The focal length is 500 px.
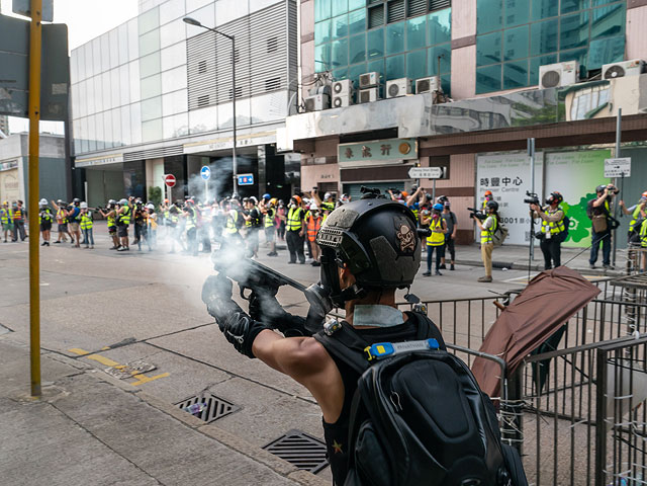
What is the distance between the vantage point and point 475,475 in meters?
1.31

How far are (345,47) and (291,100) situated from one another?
11.4ft

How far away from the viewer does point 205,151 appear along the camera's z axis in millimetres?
28547

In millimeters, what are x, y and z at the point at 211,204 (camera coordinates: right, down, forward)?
(-3643, -1269, 16375)

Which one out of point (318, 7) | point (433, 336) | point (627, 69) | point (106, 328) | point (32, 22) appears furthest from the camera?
point (318, 7)

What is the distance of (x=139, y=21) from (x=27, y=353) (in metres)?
33.1

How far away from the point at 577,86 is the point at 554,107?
0.83m

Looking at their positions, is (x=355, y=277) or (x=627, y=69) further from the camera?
(x=627, y=69)

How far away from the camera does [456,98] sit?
1869 cm

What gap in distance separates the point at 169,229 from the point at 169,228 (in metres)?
0.06

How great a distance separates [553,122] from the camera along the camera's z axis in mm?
15422

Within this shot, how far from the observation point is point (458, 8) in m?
18.4

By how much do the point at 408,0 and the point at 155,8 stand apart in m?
18.9

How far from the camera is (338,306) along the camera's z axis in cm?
186

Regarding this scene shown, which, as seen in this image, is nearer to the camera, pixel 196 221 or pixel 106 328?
pixel 106 328

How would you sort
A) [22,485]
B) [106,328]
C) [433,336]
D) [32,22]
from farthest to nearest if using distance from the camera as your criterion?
1. [106,328]
2. [32,22]
3. [22,485]
4. [433,336]

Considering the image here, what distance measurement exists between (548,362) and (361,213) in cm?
199

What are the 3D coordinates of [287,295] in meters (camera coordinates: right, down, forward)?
(-0.66, 0.96, 9.30)

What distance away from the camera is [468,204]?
1883cm

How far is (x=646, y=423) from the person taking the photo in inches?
111

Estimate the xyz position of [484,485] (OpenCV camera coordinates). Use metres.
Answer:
(0.43, 0.64, 1.33)

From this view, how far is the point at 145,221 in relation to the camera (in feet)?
62.9

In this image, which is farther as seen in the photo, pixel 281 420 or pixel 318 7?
pixel 318 7
